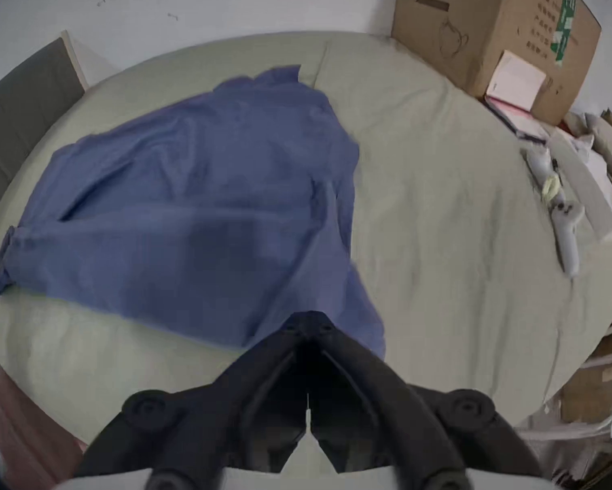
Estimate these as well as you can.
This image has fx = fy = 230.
The actual distance between point (270, 111) and point (187, 320) is close to 28.3 centimeters.
The depth of point (274, 17) is 59.3 centimeters.
The distance from point (350, 157) to point (421, 33) is 71.7 centimeters.
Point (421, 33) has a depth from the camera of 47.4 centimeters.
